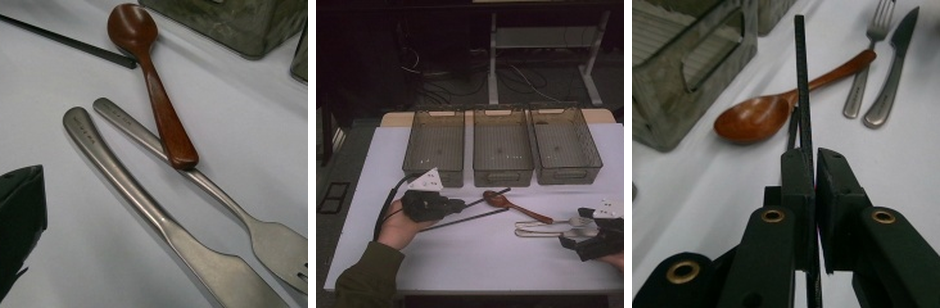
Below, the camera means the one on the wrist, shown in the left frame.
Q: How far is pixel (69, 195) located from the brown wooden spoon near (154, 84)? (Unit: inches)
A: 3.6
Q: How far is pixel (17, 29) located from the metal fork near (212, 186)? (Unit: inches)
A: 9.9
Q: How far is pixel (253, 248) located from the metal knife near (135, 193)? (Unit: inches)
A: 2.5
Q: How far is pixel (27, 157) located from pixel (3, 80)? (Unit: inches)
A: 3.6
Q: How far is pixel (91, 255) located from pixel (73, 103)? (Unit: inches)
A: 4.4
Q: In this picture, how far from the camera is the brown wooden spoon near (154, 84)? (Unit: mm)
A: 189
